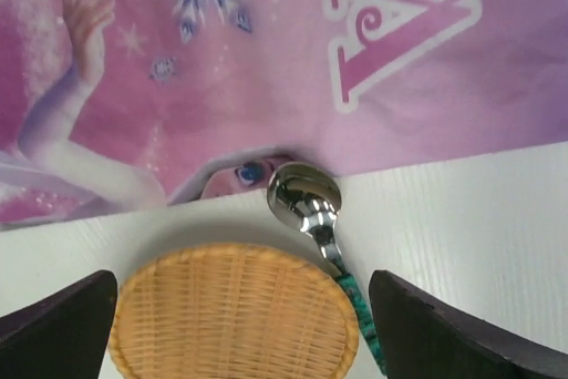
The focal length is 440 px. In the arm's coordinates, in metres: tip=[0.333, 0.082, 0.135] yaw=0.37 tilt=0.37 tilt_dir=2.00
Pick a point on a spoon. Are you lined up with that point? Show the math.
Spoon: pixel (302, 193)
Going straight down, the gripper lands at: (248, 156)
Offset right in the image ≈ 0.031 m
Offset up in the image ≈ -0.016 m
Image right, in the arm's axes = (cos(yaw), sin(yaw)) = (cos(0.37), sin(0.37)) = (0.932, 0.362)
Image up, in the arm's axes = (-sin(yaw), cos(yaw)) = (-0.362, 0.932)
Move = offset right × image right + offset up × image up = 0.031 × (0.932, 0.362) + (-0.016) × (-0.362, 0.932) = (0.035, -0.004) m
Goal = tip + move = (0.333, 0.082) + (0.035, -0.004) = (0.368, 0.078) m
Distance to move = √(0.035² + (-0.004)²) = 0.035 m
Lined up (within 0.02 m)? 0.035 ≥ 0.02, so no
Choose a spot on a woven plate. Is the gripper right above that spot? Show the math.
Woven plate: pixel (231, 334)
Going straight down, the gripper lands at: (248, 156)
Offset right in the image ≈ -0.010 m
Offset up in the image ≈ -0.140 m
Image right, in the arm's axes = (cos(yaw), sin(yaw)) = (cos(0.37), sin(0.37)) = (0.932, 0.362)
Image up, in the arm's axes = (-sin(yaw), cos(yaw)) = (-0.362, 0.932)
Move = offset right × image right + offset up × image up = -0.010 × (0.932, 0.362) + (-0.140) × (-0.362, 0.932) = (0.041, -0.134) m
Goal = tip + move = (0.333, 0.082) + (0.041, -0.134) = (0.374, -0.052) m
Distance to move = √(0.041² + (-0.134)²) = 0.140 m
Lined up (within 0.02 m)? 0.140 ≥ 0.02, so no
